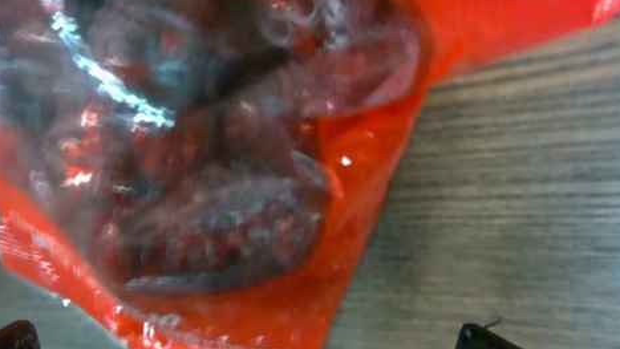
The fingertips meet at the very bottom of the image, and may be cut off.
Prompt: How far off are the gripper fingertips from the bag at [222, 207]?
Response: 0.032 m.

